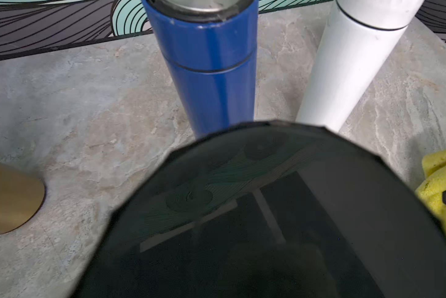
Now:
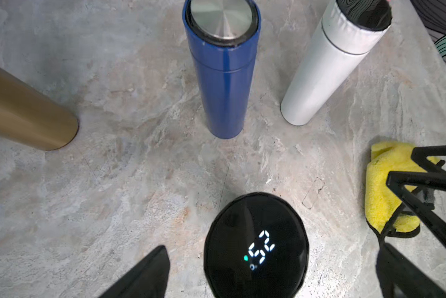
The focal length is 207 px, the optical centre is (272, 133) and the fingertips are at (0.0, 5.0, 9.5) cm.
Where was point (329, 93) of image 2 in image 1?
[355, 100]
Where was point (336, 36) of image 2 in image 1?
[363, 8]
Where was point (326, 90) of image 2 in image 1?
[352, 95]
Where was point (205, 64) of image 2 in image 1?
[183, 65]
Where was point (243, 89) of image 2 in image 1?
[245, 99]
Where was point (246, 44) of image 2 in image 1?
[240, 19]
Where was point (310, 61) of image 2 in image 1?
[327, 60]
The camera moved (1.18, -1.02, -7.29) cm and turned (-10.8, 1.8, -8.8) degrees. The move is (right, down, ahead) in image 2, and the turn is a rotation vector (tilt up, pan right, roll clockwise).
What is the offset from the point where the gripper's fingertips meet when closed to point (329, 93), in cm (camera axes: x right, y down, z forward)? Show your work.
In image 1: (355, 100)
Lens distortion: small
Without the rotation = (355, 100) rotated by (10.8, -1.8, 8.8) degrees = (358, 72)
Shift in x = 358 − 329 = 29 px
Pixels from centre = 358 − 272 = 86 px
Depth = (focal length × move right − pixels from centre × move ahead) / shift = (207 × 1.18 − 86 × (-7.29)) / 29 = (244.26 − (-626.94)) / 29 = 871.2 / 29 = 30.0 cm
Right of the camera ≈ 8.3 cm
Down from the camera ≈ -5.4 cm
Offset = (right, down, depth) − fingertips = (8.3, -5.4, 30.0) − (0.0, 5.0, 9.5) = (8.3, -10.4, 20.5) cm
Is that point where the fingertips would close? no
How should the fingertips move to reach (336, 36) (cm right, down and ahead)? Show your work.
In image 1: (363, 8)
Lens distortion: small
Without the rotation = (363, 8) rotated by (10.8, -1.8, 8.8) degrees = (391, -32)
Shift in y = -32 − 36 = -68 px
Pixels from centre = -32 − 133 = -165 px
Depth = (focal length × move down − pixels from centre × move ahead) / shift = (207 × (-1.02) − (-165) × (-7.29)) / (-68) = (-211.14 − 1202.85) / (-68) = -1413.99 / (-68) = 20.8 cm
Right of the camera ≈ 6.4 cm
Down from the camera ≈ -9.1 cm
Offset = (right, down, depth) − fingertips = (6.4, -9.1, 20.8) − (0.0, 5.0, 9.5) = (6.4, -14.1, 11.3) cm
Is that point where the fingertips would close? no
